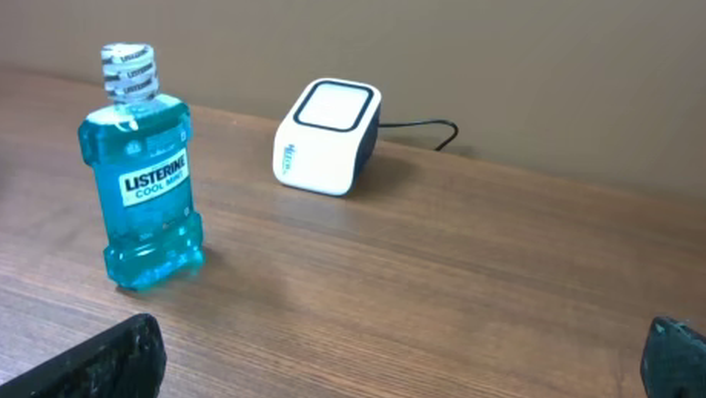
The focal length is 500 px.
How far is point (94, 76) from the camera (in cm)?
77.3
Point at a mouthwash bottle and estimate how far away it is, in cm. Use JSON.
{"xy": [137, 132], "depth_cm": 32.4}
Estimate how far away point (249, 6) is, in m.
0.664
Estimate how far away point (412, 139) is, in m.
0.679
